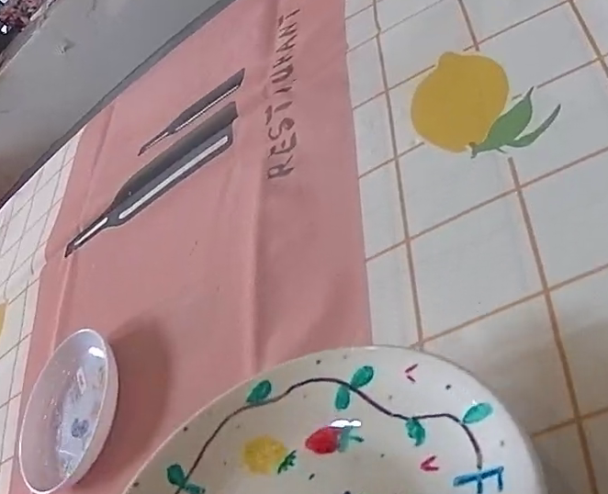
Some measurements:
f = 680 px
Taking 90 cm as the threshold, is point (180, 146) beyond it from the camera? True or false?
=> False
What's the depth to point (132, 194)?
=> 46.4 cm
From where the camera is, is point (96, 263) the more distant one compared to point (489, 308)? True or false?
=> True
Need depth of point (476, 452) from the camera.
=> 15.3 cm
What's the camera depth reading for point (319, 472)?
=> 18.4 cm
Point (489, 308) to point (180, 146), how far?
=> 27.7 cm
